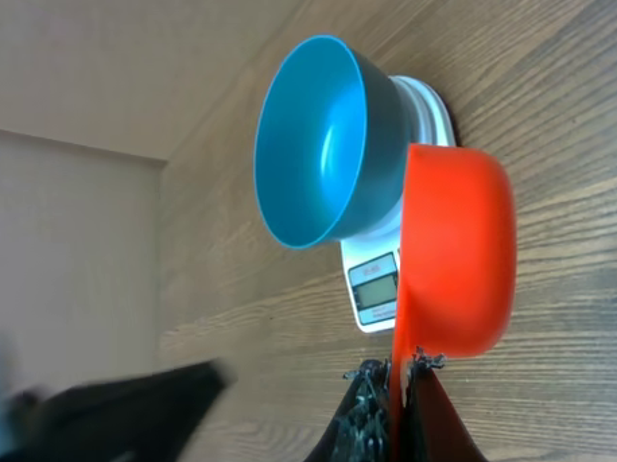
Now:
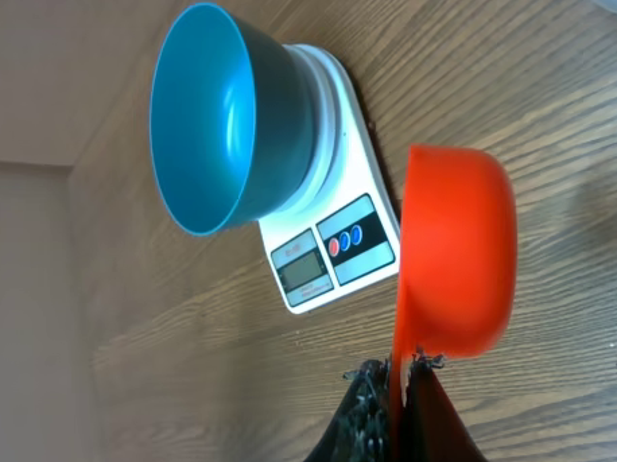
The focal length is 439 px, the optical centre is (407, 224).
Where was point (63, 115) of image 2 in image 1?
[168, 115]
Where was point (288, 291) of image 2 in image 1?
[361, 309]
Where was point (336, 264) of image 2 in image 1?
hidden
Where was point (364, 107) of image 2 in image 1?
[459, 142]
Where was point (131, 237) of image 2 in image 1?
[211, 233]
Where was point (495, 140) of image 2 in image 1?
[593, 192]
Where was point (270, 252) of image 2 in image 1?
[347, 269]
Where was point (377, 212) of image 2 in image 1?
hidden
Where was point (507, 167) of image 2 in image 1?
[603, 220]
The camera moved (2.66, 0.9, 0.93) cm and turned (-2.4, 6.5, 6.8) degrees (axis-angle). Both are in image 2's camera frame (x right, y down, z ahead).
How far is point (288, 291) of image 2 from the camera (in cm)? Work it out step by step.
Match in image 1: (361, 309)
Lens distortion: small
Corrected for the turn = (361, 309) rotated by (2.4, -6.5, -6.8) degrees = (320, 299)
Disparity in x = 320 − 288 = 32 px
Pixels from centre = 320 − 407 = -87 px
Depth = (focal length × move right − pixels from centre × move ahead) ÷ disparity = (439 × 2.66 − (-87) × 0.93) ÷ 32 = (1167.74 − (-80.91)) ÷ 32 = 1248.65 ÷ 32 = 39.0 cm
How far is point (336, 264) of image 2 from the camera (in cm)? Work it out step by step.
Match in image 1: hidden, so can't triangulate
Depth by eye ≈ 35.4 cm
